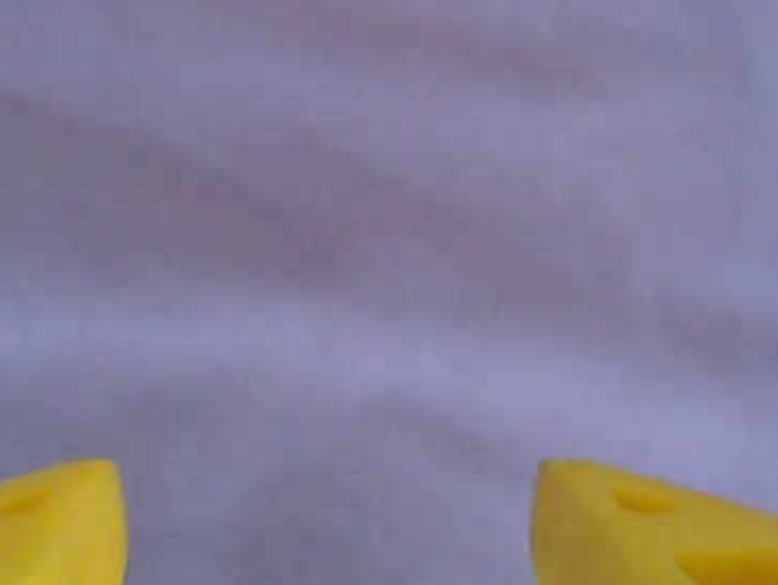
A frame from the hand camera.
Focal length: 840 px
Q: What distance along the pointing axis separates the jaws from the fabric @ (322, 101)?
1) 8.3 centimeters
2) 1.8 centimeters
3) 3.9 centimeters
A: 1
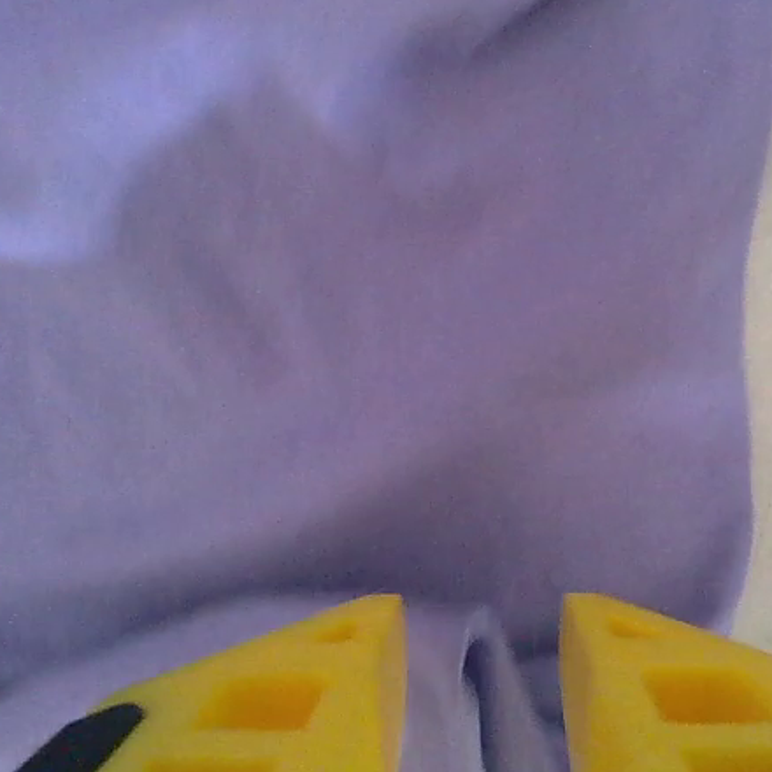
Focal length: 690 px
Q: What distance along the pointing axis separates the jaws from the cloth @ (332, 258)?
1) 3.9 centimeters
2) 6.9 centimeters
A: 2
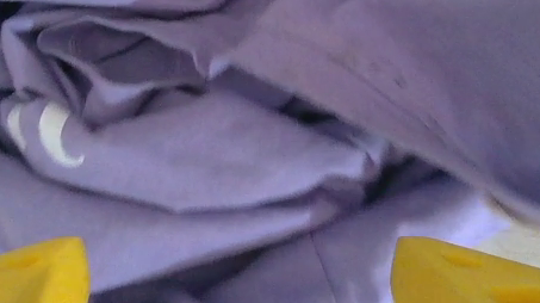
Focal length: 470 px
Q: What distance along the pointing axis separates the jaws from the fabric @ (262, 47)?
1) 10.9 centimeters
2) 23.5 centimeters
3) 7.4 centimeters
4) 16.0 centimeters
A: 3
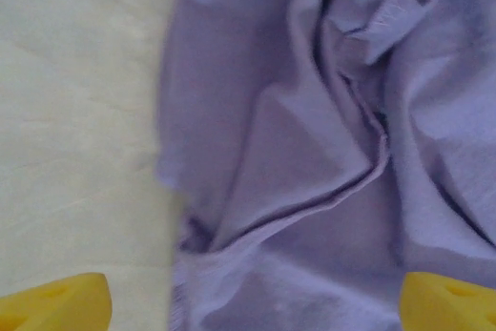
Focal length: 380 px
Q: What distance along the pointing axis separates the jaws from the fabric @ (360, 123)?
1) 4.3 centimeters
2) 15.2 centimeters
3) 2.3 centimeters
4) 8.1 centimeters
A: 4
